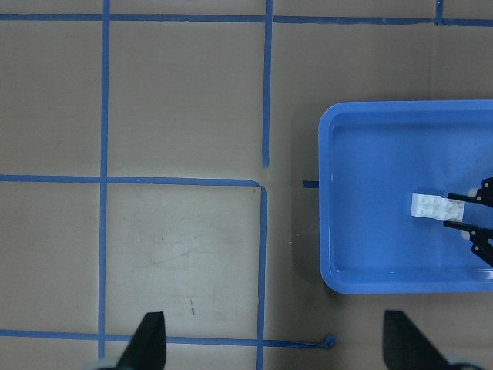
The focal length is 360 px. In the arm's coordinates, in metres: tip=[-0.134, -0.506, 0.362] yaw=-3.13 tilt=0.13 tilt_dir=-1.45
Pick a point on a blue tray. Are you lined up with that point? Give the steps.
Blue tray: pixel (387, 150)
Where the gripper would land: (262, 228)
Gap right in the image ≈ 0.186 m
Gap up in the image ≈ 0.110 m
Image right, in the arm's axes = (cos(yaw), sin(yaw)) = (cos(-3.13), sin(-3.13)) = (-1.000, -0.012)
Image up, in the arm's axes = (-sin(yaw), cos(yaw)) = (0.012, -1.000)
Move = gap right · image right + gap up · image up = 0.186 · (-1.000, -0.012) + 0.110 · (0.012, -1.000) = (-0.185, -0.112) m
New position = tip + move = (-0.134, -0.506) + (-0.185, -0.112) = (-0.319, -0.618) m
Distance to move = √((-0.185)² + (-0.112)²) = 0.216 m
Lined up (within 0.02 m)? 0.216 ≥ 0.02, so no
